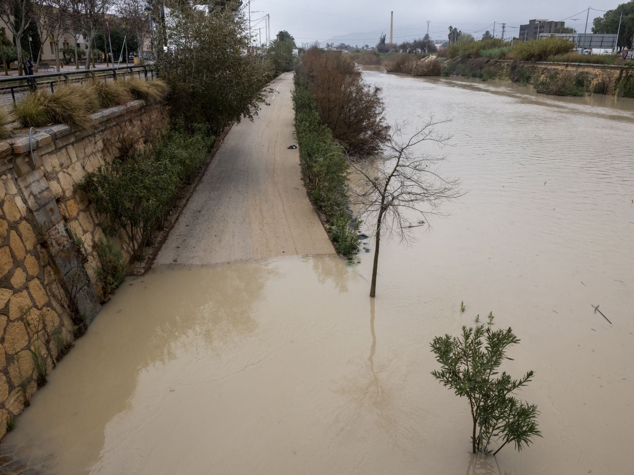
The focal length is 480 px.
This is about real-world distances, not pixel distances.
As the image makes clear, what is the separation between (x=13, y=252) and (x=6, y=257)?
191 mm

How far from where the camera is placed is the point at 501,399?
185 inches

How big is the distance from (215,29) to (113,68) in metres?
3.55

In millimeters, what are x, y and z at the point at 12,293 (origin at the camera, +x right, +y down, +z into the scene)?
(-3610, 662, 5616)

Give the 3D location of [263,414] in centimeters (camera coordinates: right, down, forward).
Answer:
(-64, 213, 579)

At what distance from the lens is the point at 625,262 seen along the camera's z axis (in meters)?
10.2

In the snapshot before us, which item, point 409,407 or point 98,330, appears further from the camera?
point 98,330

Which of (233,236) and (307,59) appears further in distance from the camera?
(307,59)

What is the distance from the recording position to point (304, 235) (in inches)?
425

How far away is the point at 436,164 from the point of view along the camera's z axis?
57.9ft

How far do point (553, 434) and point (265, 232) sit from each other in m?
6.87

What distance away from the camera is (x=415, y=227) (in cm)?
1182

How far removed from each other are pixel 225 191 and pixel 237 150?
480 cm

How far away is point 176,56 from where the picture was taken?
14188 mm

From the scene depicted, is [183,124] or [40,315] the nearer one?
[40,315]

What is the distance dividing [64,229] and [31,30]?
104 ft

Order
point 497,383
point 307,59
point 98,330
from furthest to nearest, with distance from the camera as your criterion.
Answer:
point 307,59 → point 98,330 → point 497,383

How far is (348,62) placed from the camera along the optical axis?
31.3m

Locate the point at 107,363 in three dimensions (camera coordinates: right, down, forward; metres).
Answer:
(-2.86, 1.73, 6.52)

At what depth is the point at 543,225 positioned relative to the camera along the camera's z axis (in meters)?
12.0

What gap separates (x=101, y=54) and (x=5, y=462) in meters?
45.8

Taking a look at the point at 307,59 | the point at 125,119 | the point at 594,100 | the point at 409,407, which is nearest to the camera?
the point at 409,407

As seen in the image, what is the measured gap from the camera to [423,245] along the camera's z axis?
1078 cm
